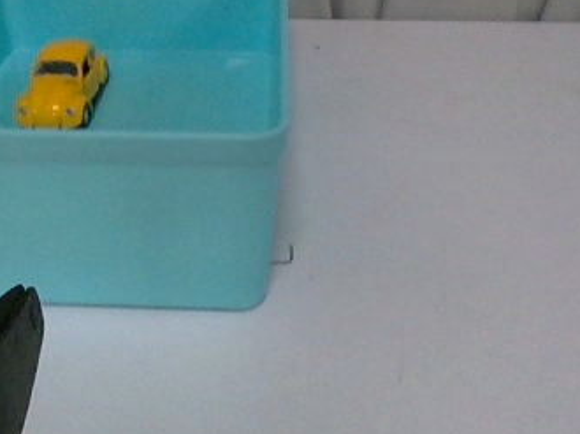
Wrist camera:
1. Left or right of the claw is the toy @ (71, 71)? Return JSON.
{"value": "left"}
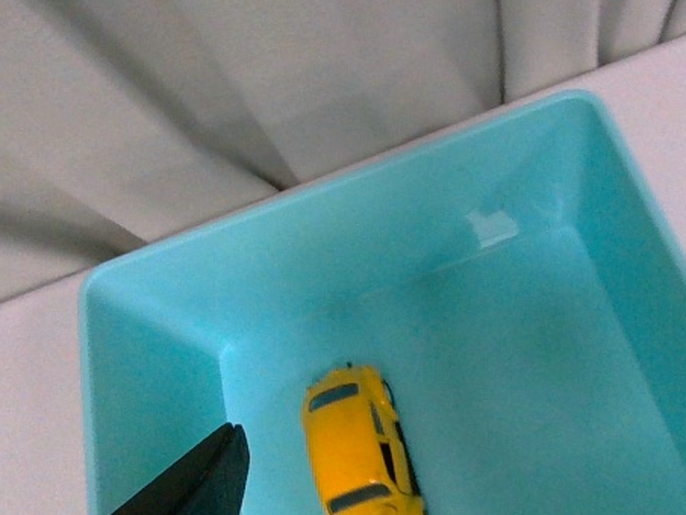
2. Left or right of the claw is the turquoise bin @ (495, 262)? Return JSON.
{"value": "right"}
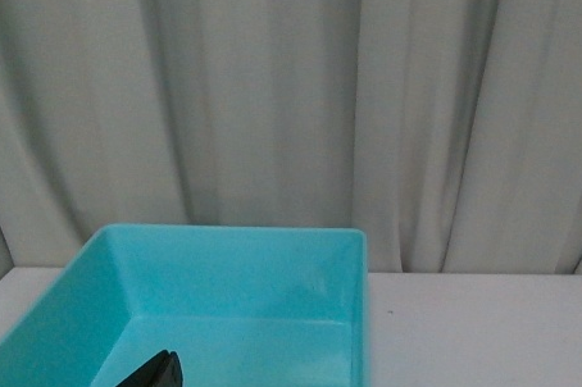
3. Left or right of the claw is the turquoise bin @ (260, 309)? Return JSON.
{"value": "left"}
